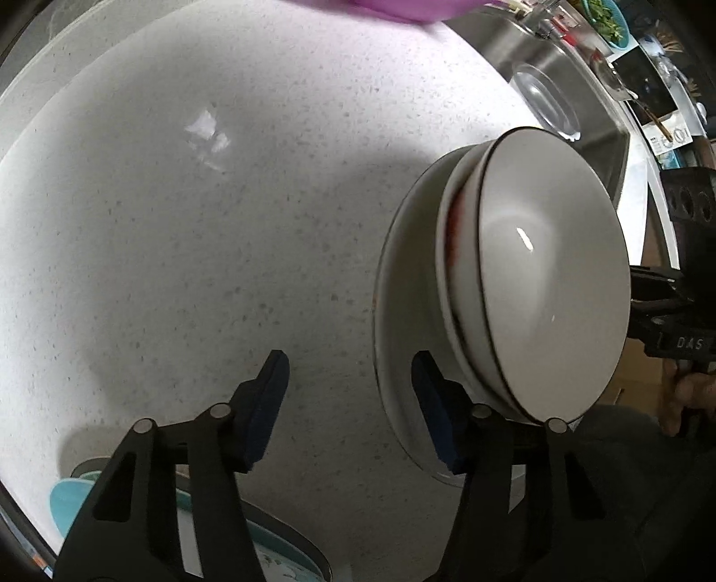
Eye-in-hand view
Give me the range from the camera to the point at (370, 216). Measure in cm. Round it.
From the viewpoint of this photo, the point at (370, 216) is 13 cm away.
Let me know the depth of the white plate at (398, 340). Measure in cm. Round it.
From the lens, the white plate at (398, 340) is about 13 cm away.
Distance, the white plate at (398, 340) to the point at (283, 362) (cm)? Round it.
As the crow flies, the white plate at (398, 340) to the point at (283, 362) is 5 cm.
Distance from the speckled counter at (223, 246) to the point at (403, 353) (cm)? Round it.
Taking depth into account, the point at (403, 353) and the speckled counter at (223, 246) are 10 cm apart.
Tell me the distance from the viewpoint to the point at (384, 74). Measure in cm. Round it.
The camera sees the point at (384, 74) at a depth of 14 cm.
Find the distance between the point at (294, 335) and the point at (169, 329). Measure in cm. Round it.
The point at (169, 329) lies at a distance from the point at (294, 335) of about 6 cm.
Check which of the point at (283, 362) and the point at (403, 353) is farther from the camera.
Between the point at (283, 362) and the point at (403, 353), the greater distance from the camera belongs to the point at (403, 353).
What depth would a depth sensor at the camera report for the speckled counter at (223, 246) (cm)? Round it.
Looking through the camera, the speckled counter at (223, 246) is about 11 cm away.
